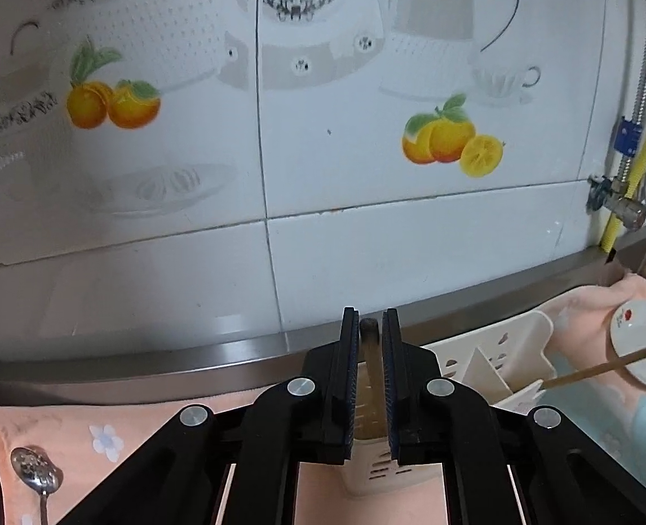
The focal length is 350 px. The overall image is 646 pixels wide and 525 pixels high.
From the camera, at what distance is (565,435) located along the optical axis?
5.5 centimetres

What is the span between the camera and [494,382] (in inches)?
9.80

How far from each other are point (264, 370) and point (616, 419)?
16.12 inches

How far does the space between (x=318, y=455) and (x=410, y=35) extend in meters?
0.229

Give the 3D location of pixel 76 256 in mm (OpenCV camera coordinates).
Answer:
(-184, 1, 210)

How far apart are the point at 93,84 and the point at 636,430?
606 millimetres

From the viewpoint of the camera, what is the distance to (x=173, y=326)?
0.266 meters

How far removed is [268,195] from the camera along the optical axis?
22.7 cm

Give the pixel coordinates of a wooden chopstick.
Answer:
(370, 375)

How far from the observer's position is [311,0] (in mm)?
160

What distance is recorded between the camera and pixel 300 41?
0.175m

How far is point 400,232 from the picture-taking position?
274 mm

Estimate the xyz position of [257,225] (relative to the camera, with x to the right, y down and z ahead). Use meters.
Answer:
(-0.046, -0.025, 0.237)

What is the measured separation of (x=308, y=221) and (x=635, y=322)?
0.516 m

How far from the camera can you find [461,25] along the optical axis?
0.185 m

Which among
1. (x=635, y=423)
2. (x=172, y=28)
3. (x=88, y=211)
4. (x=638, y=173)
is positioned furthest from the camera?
(x=638, y=173)

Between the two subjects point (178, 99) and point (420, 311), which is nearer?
point (178, 99)

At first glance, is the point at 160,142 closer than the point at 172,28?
No
